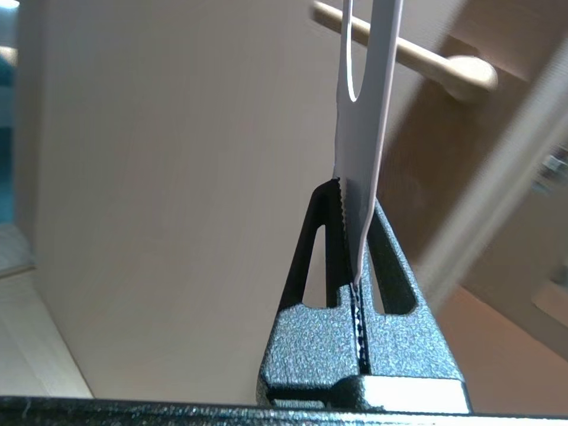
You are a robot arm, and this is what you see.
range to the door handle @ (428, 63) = 0.25 m
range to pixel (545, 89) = 0.25 m
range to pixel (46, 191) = 0.98 m
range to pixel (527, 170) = 0.27 m
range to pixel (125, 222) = 0.69 m
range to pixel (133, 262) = 0.69 m
